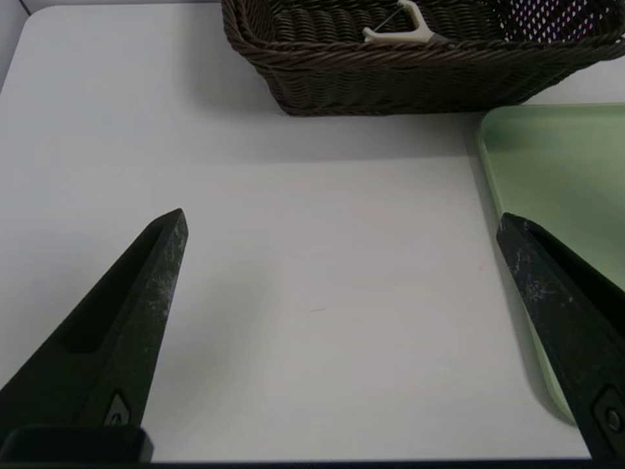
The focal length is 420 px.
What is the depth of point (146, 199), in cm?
33.7
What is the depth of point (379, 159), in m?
0.359
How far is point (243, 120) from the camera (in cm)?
37.5
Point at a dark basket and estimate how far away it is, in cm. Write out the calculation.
Position in the image: (318, 85)
Edge pixels: (245, 57), (616, 57)
Apparent size = 616 - 245 = 371 px
True size: about 25.6 cm
Distance from the camera = focal length * true size / apparent size = 420 * 25.6 / 371 = 29.0 cm
